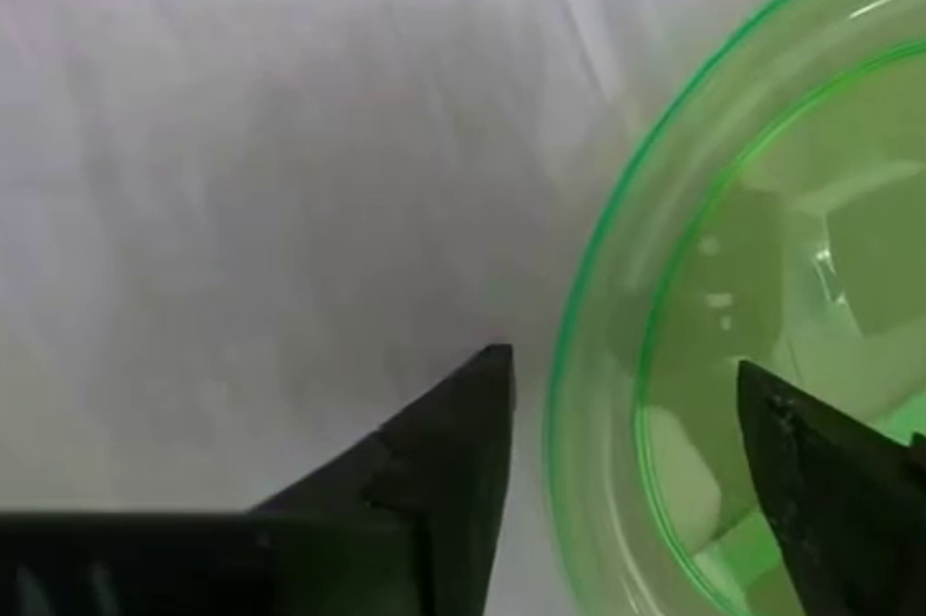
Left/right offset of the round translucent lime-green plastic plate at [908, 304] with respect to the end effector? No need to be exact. right: 2 inches
